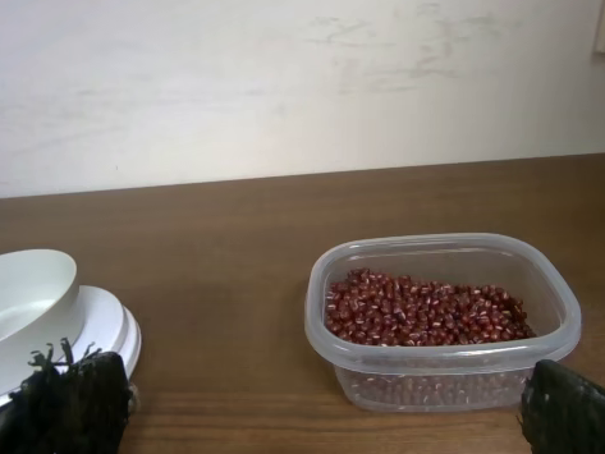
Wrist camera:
The camera sees point (17, 216) at a depth of 62.5 cm.
Point (503, 358) lies at a distance from point (463, 189) of about 34.7 cm.
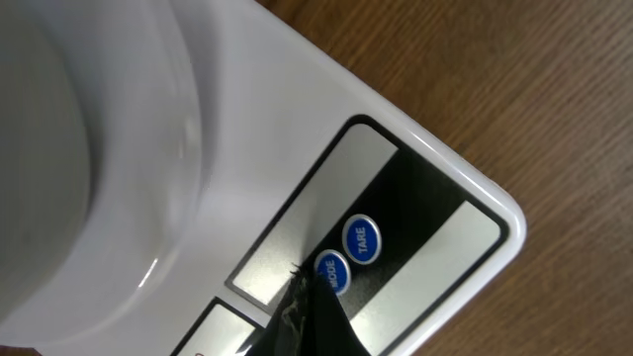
The camera sees the bowl at (89, 148) at a depth of 8.1 cm.
The TARE button at (360, 238) lies at a distance from the bowl at (89, 148) of about 7.6 cm.
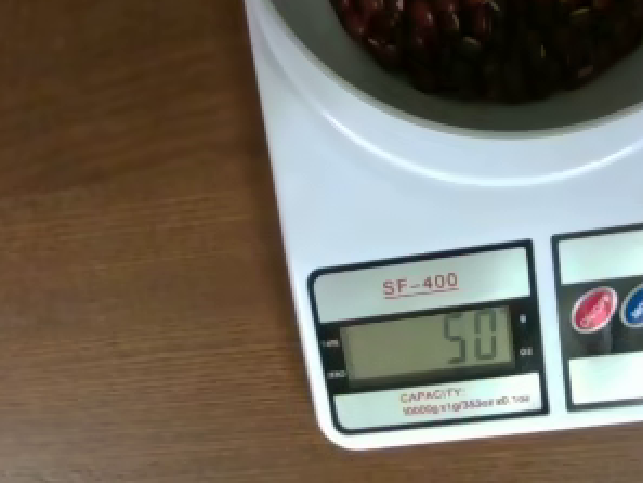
The camera sees the white scale at (531, 278) at a depth of 20.6 cm.
The white scale at (531, 278) lies at a distance from the display at (418, 347) of about 4.0 cm.
